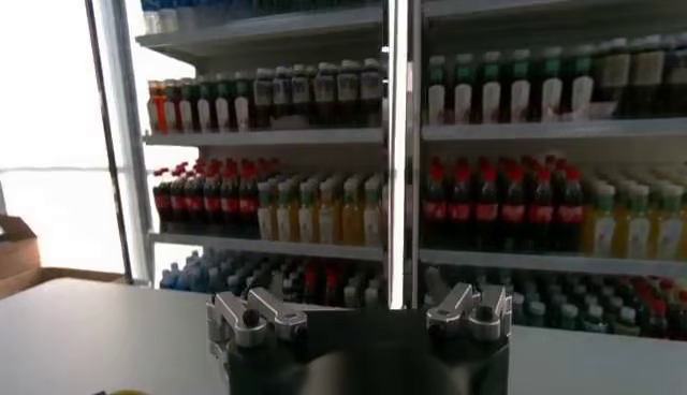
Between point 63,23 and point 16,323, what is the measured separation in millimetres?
1887

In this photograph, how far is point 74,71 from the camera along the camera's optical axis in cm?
181.8

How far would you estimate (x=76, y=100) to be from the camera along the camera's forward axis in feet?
6.116

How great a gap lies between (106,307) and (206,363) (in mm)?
244

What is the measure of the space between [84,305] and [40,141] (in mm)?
1968

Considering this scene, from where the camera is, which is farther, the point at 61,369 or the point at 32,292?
the point at 32,292

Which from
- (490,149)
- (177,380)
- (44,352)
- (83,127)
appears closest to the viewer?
(177,380)

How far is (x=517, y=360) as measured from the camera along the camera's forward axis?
0.417m

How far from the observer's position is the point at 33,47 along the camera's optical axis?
181.6cm

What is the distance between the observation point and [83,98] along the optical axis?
1857 mm

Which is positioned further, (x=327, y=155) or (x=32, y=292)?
(x=327, y=155)

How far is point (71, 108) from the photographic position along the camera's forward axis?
1880 millimetres

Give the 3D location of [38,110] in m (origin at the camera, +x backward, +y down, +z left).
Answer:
(-1.908, -0.495, 1.670)

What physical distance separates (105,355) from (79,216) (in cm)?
201.1

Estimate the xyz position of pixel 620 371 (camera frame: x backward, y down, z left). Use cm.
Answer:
(-39.5, 19.0, -30.6)

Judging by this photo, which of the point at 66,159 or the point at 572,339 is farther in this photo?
the point at 66,159

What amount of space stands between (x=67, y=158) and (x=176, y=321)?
1999mm

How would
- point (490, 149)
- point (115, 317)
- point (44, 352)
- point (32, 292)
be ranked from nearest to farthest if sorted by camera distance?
point (44, 352) < point (115, 317) < point (32, 292) < point (490, 149)

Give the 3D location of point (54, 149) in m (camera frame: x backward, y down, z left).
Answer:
(-1.957, -0.288, 1.625)

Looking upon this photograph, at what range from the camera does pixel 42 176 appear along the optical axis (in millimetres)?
2008

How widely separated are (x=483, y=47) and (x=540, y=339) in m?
0.659

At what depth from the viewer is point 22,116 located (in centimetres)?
193.3

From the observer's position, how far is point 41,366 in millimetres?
424
